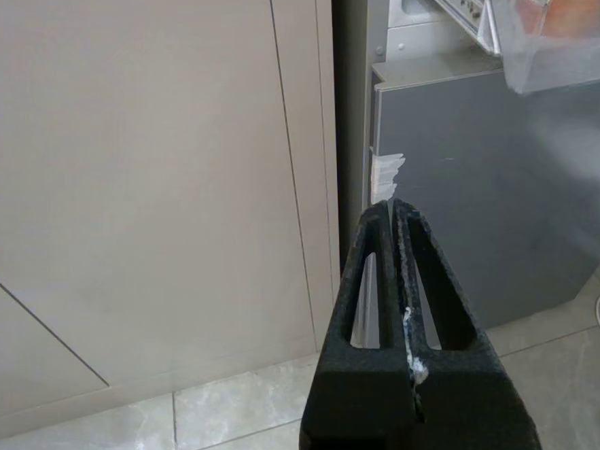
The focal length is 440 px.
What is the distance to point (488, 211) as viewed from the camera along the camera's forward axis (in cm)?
70.6

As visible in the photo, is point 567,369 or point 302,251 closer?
point 302,251

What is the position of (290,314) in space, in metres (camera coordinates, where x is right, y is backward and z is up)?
(-0.018, -0.957, -0.194)

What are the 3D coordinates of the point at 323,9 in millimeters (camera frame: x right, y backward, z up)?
(27, -498, 243)

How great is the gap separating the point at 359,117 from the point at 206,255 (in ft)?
1.136

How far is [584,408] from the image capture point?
0.940 m

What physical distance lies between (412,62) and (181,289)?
1.761ft

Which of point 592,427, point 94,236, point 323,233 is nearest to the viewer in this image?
point 94,236

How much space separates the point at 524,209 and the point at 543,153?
0.424ft

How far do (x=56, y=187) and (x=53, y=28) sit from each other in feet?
0.660

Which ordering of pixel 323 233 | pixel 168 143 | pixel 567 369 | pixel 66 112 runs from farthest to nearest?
pixel 567 369
pixel 323 233
pixel 168 143
pixel 66 112

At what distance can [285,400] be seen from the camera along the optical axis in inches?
41.34

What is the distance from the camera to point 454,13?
1.420ft

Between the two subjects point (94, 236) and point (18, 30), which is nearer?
point (18, 30)

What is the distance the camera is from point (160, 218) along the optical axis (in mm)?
662

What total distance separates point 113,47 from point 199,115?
4.51 inches

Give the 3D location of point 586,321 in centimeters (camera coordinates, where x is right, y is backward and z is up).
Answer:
(76.9, -108.5, -25.9)

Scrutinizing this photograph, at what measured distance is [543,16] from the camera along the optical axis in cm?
32.5

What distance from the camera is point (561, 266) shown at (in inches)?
36.77

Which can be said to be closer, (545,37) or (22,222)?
(545,37)

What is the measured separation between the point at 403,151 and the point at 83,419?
96.6cm

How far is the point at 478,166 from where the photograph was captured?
0.618 meters

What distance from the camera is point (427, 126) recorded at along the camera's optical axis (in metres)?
0.542
